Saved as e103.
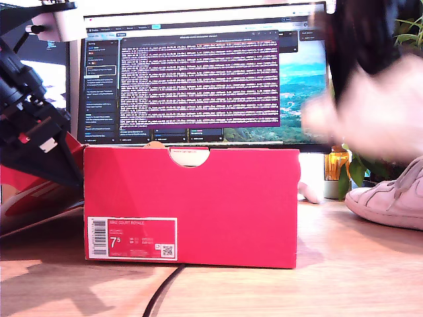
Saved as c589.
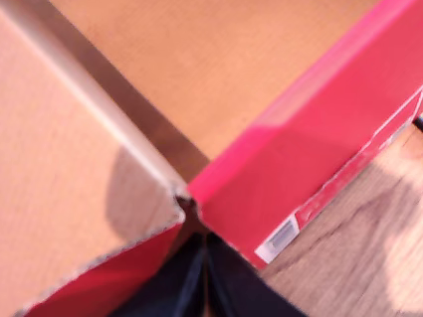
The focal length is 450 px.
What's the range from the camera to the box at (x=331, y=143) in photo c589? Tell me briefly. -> Close to 139 millimeters.
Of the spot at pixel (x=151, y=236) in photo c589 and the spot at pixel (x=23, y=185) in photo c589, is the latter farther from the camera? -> Yes
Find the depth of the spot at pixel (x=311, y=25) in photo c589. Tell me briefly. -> Its depth is about 242 millimeters.
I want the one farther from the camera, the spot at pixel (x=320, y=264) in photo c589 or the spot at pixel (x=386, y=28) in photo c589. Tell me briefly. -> My answer is the spot at pixel (x=320, y=264) in photo c589.
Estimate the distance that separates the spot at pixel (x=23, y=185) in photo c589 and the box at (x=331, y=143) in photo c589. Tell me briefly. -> Best guess: 94 millimeters.
